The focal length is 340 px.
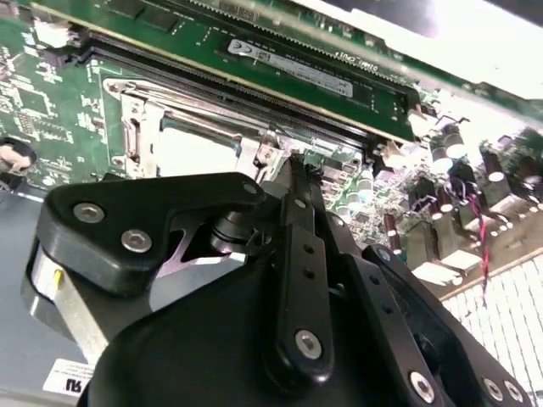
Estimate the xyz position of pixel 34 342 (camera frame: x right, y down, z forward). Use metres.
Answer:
(-0.138, 0.082, 0.195)

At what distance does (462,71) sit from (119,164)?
194 millimetres

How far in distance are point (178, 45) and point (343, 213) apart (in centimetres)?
13.1

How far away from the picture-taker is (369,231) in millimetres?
220

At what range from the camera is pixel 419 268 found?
19.2 cm

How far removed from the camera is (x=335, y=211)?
20.7 cm

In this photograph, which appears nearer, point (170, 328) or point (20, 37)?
point (170, 328)

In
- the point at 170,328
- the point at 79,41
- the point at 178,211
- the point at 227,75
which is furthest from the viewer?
the point at 79,41

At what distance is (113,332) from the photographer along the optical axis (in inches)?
2.52

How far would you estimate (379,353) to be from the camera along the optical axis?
6.9cm

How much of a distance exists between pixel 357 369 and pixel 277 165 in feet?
0.407

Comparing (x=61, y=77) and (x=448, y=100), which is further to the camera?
(x=61, y=77)

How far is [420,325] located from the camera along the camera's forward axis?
0.097m

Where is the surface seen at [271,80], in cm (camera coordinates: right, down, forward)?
(0.0, -4.2, 11.5)

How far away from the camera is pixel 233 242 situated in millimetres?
110

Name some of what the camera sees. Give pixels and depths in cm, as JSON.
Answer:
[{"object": "cpu", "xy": [191, 152], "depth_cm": 17.9}, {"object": "green memory card", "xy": [288, 69], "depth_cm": 12.2}]

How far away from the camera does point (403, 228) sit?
0.212m

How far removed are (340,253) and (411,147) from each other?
0.067 m
